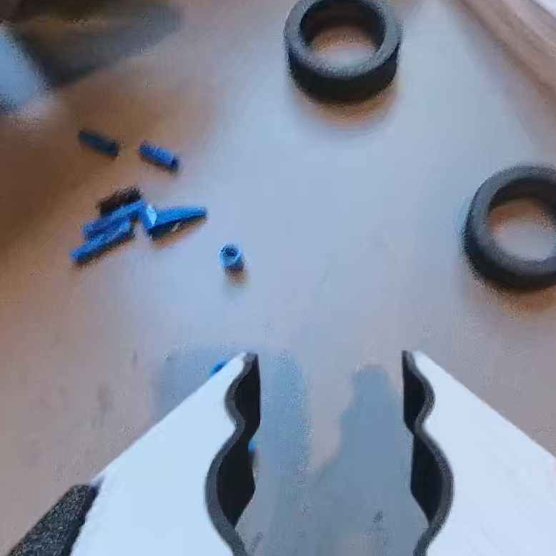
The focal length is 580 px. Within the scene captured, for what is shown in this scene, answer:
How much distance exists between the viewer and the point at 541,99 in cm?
23.3

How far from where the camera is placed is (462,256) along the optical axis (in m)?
0.207

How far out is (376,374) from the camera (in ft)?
0.625

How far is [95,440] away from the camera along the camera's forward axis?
7.52 inches
